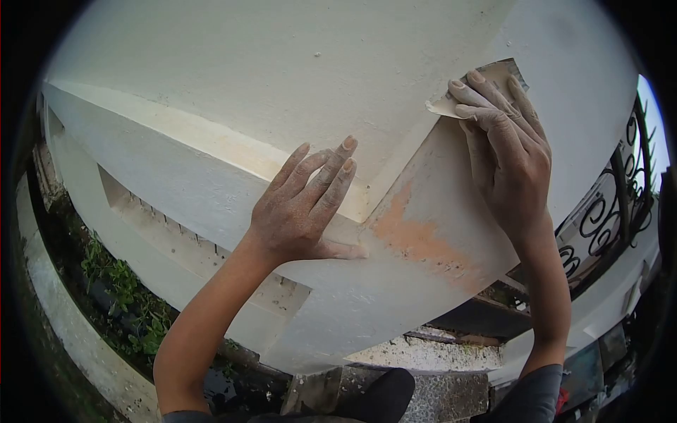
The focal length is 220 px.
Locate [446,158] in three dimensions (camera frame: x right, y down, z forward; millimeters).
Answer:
(88, -54, 167)

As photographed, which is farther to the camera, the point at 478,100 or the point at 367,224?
the point at 367,224

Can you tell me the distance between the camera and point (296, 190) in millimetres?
194

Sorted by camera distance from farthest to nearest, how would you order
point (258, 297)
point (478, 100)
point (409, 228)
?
point (258, 297)
point (409, 228)
point (478, 100)

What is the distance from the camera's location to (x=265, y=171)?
0.716ft

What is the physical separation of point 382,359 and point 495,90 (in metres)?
0.768

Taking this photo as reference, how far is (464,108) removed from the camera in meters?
0.120

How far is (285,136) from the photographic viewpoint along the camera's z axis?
244 millimetres

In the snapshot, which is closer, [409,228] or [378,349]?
[409,228]

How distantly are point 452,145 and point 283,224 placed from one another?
0.169 m

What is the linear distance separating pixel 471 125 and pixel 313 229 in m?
0.157

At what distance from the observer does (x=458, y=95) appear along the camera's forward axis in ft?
0.404

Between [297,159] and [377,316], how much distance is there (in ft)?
1.018

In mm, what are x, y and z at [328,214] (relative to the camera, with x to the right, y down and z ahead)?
(-14, -5, 190)

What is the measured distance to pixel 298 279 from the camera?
0.327 metres

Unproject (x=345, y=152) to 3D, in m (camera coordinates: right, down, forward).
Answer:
(0.000, -0.058, 0.178)

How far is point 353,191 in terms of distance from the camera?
10.34 inches

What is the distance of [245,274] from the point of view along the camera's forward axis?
0.213m

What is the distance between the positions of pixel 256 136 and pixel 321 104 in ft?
0.322

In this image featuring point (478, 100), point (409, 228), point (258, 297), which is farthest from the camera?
point (258, 297)

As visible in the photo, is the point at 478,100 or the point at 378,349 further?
the point at 378,349

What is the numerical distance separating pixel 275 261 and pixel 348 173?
13.3 centimetres

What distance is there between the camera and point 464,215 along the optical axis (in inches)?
7.82
